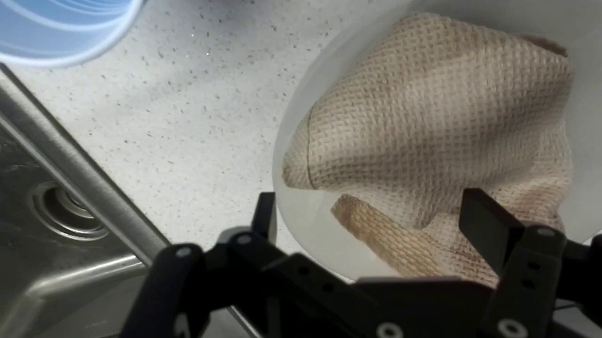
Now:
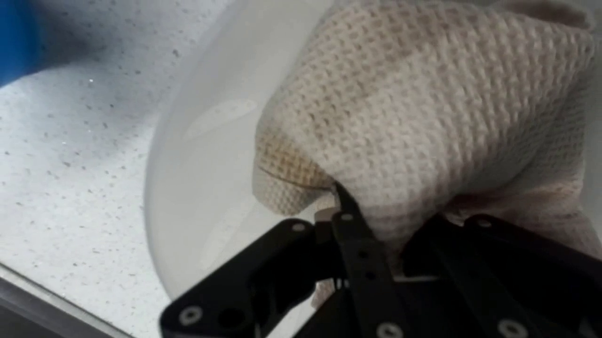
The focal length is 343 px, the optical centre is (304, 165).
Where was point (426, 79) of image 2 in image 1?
[466, 72]
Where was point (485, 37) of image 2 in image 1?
[506, 52]
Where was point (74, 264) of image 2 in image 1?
[125, 141]
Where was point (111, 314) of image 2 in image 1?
[136, 193]
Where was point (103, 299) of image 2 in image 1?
[136, 177]
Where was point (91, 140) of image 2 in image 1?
[191, 42]
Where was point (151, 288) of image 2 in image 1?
[181, 177]
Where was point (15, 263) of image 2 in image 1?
[72, 127]
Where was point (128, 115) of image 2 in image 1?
[228, 32]
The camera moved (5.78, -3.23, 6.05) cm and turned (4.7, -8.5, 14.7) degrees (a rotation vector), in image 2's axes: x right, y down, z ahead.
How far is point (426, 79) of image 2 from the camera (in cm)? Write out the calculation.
Same point in image 1: (466, 72)
Lens distortion: small
Without the rotation = (466, 72) rotated by (-4.7, 8.5, -14.7) degrees = (500, 49)
Disparity in x = 500 − 426 = 74 px
Pixels from centre = 500 − 304 = 196 px
Depth = (focal length × move right − pixels from centre × move ahead) ÷ disparity = (343 × 5.78 − 196 × 6.05) ÷ 74 = (1982.54 − 1185.8) ÷ 74 = 796.74 ÷ 74 = 10.8 cm
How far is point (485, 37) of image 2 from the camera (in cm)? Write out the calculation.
Same point in image 1: (506, 52)
Lens distortion: small
Without the rotation = (506, 52) rotated by (-4.7, 8.5, -14.7) degrees = (537, 16)
Disparity in x = 537 − 485 = 52 px
Pixels from centre = 537 − 304 = 233 px
Depth = (focal length × move right − pixels from centre × move ahead) ÷ disparity = (343 × 5.78 − 233 × 6.05) ÷ 52 = (1982.54 − 1409.65) ÷ 52 = 572.89 ÷ 52 = 11.0 cm
